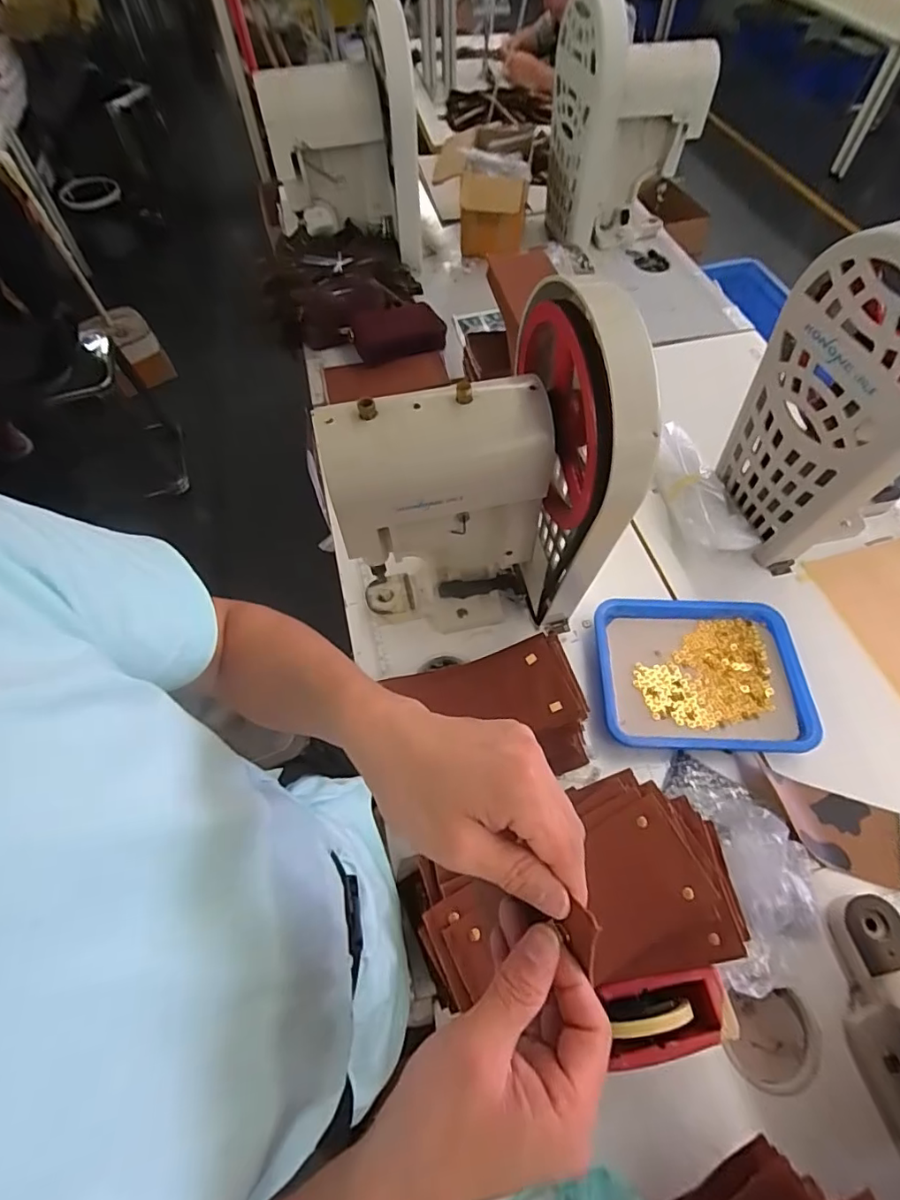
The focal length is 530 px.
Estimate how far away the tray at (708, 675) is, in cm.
77.3
